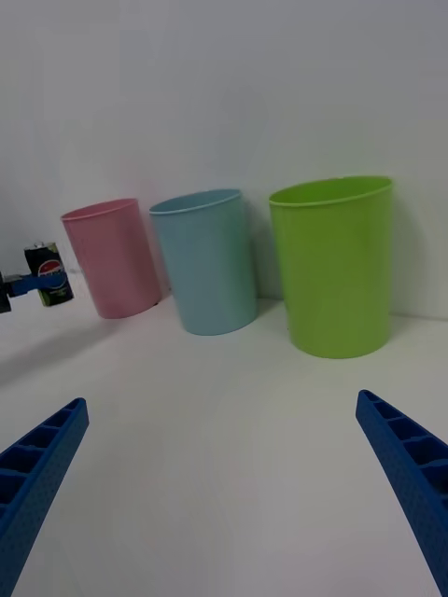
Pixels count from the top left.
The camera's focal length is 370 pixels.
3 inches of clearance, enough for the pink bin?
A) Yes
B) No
B)

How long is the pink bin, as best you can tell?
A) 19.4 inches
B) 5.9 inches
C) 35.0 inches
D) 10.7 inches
D)

